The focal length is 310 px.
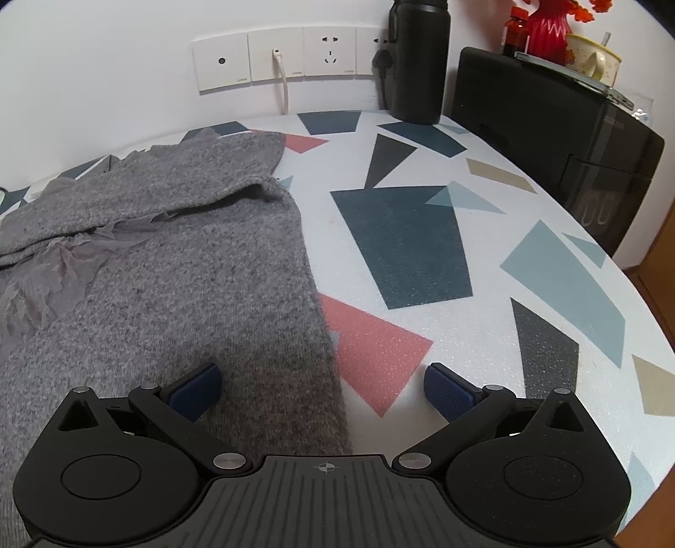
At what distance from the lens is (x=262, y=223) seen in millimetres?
229

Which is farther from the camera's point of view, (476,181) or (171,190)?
(476,181)

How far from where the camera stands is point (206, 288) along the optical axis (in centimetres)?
18.9

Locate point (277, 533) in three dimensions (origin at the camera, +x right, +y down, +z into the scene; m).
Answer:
(-0.007, 0.037, 0.038)

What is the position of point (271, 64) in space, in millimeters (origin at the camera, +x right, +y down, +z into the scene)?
(-78, -358, 392)

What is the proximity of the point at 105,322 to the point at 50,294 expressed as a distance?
7.8cm

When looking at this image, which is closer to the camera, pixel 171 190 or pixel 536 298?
pixel 536 298

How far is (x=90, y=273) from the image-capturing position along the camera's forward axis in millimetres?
201

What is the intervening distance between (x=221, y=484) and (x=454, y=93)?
2.048 ft

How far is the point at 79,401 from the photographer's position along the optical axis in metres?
0.07

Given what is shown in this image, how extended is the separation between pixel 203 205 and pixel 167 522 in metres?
0.26

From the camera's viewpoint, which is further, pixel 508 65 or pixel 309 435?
pixel 508 65

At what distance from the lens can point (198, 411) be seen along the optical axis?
0.11m

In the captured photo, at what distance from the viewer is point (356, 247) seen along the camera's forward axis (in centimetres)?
22.4

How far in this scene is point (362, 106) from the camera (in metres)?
0.47

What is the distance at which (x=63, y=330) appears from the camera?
0.548 feet

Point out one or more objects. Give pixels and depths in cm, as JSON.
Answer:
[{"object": "patterned table", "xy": [422, 235], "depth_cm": 23.3}, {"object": "tall black cylindrical bottle", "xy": [417, 63], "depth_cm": 35.4}]
